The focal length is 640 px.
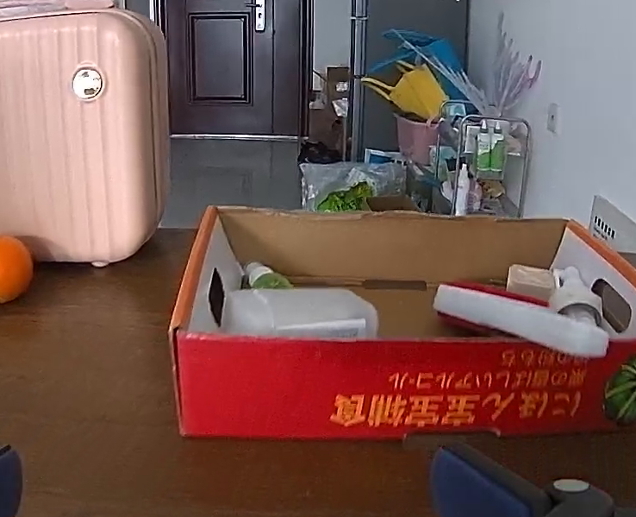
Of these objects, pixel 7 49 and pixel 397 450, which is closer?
pixel 397 450

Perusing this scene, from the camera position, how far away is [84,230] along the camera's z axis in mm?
555

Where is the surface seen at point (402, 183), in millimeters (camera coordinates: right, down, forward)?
(368, -325, 2785)

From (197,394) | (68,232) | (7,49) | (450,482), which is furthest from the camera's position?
(68,232)

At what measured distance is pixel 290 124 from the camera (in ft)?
15.834

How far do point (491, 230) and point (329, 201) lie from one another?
2134 millimetres

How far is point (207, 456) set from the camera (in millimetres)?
346

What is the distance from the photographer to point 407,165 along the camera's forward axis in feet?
9.217

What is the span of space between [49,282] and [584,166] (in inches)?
59.55

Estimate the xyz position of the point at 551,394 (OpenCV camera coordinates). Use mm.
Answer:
(141, 78, 361)

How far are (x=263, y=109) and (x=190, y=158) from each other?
857 mm

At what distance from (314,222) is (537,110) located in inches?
67.49

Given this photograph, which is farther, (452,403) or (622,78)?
(622,78)

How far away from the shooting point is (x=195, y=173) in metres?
3.918

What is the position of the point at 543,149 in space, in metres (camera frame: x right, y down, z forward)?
(0.733, -0.351, 1.980)

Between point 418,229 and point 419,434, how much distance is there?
23.1cm

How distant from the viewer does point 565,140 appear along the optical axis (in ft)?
5.918

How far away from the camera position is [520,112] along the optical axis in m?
2.189

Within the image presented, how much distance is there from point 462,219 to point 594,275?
0.126 meters

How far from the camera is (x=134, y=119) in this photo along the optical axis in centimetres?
52.7

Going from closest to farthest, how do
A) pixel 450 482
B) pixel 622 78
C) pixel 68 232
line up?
pixel 450 482, pixel 68 232, pixel 622 78

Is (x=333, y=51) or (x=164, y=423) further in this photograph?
(x=333, y=51)

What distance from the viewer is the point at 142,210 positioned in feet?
1.839
